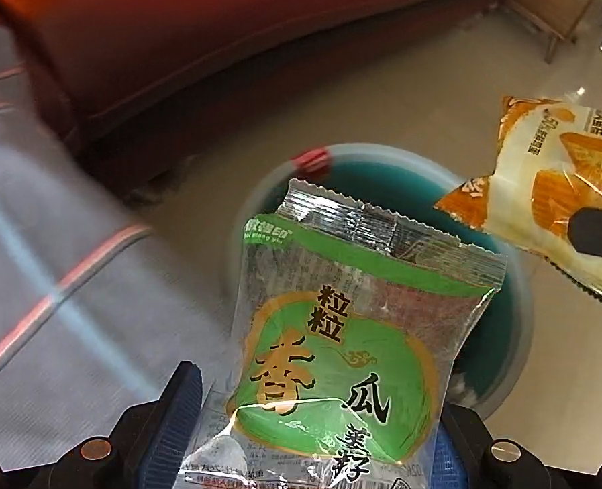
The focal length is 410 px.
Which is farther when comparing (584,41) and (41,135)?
(584,41)

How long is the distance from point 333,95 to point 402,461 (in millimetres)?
1016

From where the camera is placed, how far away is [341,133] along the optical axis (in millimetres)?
942

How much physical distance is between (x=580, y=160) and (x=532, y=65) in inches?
66.03

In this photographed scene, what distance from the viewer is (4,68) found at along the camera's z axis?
0.31 meters

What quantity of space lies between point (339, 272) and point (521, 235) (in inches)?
4.18

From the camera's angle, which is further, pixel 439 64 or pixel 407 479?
pixel 439 64

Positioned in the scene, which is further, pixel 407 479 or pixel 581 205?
pixel 581 205

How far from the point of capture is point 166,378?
161mm

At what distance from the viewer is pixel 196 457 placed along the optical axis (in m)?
0.09

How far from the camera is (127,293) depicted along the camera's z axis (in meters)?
0.18

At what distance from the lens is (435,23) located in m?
1.01

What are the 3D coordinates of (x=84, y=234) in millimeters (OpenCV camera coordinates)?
(-107, -6, 186)

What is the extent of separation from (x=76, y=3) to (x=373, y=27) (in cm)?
59.3

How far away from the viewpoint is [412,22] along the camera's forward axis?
2.938 ft

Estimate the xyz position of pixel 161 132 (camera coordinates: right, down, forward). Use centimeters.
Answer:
(-20.2, -16.5, 56.4)

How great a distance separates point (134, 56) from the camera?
42.3 centimetres

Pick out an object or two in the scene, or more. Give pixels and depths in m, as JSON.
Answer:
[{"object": "green seed packet", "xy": [343, 357], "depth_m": 0.092}, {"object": "wooden side table", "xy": [558, 1], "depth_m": 1.239}]
